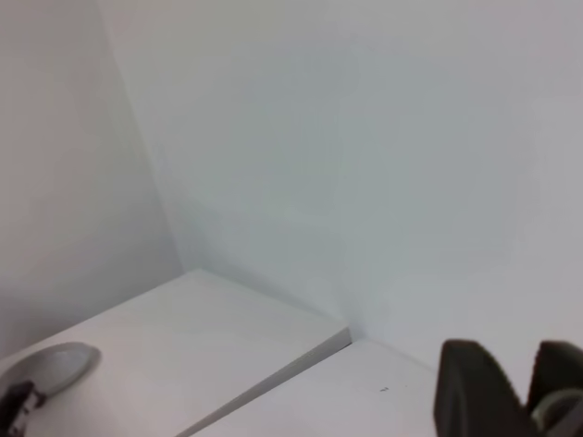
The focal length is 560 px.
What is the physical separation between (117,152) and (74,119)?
0.130 m

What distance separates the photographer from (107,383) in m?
0.973

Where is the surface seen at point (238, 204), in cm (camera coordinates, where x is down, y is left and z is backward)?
(-2.8, 10.7, -113.1)

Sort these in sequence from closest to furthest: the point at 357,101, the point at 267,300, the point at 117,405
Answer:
the point at 357,101
the point at 117,405
the point at 267,300

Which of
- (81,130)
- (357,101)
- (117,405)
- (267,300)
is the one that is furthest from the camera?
(81,130)

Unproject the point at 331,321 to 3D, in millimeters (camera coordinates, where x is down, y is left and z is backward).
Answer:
(181, -71, -987)

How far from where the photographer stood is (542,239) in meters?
0.567

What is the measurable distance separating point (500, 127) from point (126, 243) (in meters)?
1.162

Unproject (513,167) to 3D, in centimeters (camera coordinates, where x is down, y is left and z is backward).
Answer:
(-5.0, -21.8, -56.4)

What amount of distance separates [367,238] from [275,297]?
15.24 inches

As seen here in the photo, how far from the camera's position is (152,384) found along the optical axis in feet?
3.068

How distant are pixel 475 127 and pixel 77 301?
3.944 feet

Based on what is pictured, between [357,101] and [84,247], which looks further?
[84,247]

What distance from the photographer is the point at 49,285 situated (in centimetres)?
142.3

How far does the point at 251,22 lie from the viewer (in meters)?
0.852

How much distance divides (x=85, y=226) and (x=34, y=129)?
0.875 feet

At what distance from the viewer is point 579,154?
50.2 cm

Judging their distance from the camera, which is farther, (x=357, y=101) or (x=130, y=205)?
(x=130, y=205)

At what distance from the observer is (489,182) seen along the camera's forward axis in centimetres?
59.4

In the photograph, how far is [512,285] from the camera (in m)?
0.623

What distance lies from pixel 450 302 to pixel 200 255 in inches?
33.07

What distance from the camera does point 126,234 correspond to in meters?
1.506

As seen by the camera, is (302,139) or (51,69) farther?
(51,69)
